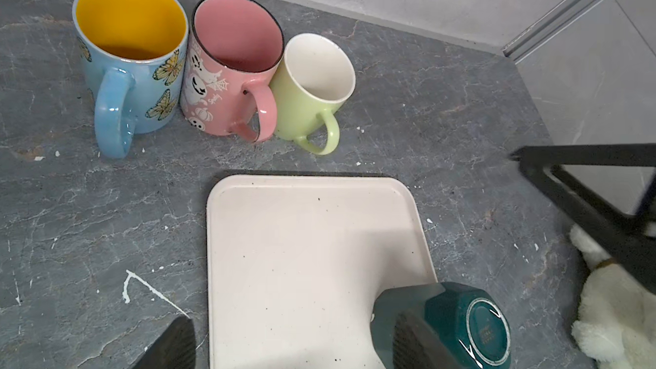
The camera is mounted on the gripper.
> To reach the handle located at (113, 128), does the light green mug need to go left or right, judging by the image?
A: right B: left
B
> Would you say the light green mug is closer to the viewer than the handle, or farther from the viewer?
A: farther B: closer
A
